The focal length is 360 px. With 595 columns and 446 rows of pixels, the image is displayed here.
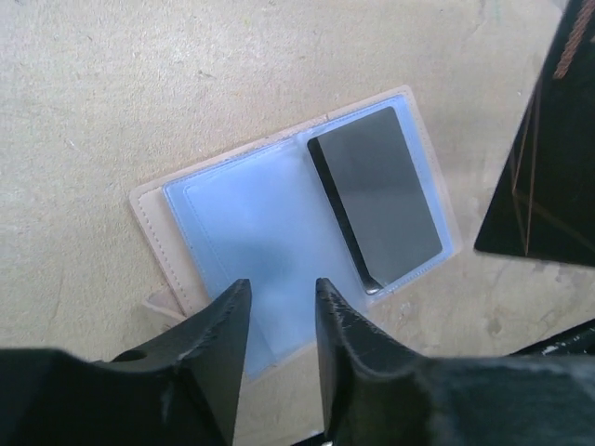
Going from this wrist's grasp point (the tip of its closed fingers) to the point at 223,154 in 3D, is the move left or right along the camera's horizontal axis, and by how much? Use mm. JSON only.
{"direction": "left", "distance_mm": 27}

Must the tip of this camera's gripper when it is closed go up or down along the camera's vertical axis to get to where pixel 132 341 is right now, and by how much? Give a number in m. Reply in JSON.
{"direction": "down", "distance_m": 0.024}

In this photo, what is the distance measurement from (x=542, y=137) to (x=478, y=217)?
14.1cm

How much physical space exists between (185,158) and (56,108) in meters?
0.05

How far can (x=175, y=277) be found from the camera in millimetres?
157

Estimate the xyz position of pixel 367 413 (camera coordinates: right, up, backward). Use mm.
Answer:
(9, -27, -52)

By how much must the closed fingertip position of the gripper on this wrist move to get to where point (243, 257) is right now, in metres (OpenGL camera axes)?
(-0.019, 0.010, -0.019)

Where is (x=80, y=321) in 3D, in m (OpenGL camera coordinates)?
(-0.089, -0.038, -0.143)

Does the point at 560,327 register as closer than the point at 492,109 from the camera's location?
No

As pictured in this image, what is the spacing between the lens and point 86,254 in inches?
5.65

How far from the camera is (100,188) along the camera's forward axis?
0.14 meters

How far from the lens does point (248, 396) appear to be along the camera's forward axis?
0.568ft

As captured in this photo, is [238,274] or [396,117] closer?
[238,274]

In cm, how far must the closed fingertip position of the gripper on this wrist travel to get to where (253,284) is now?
2.7

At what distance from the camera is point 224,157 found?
0.539 ft

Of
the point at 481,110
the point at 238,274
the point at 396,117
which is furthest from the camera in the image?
the point at 481,110

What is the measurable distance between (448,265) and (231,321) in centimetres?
16.0

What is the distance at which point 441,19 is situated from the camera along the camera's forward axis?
21.4 centimetres

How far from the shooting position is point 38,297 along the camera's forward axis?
0.451 feet

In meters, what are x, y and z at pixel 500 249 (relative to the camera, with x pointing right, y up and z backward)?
(0.065, -0.008, -0.117)

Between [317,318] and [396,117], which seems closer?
[317,318]

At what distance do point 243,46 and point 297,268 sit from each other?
0.11 m

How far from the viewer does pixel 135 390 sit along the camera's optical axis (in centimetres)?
4.5

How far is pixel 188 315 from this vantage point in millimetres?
160

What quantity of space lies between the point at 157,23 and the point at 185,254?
0.10 meters

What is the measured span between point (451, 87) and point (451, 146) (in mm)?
36

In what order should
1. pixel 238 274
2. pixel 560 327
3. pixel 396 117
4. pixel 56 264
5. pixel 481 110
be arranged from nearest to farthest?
pixel 56 264, pixel 238 274, pixel 396 117, pixel 481 110, pixel 560 327
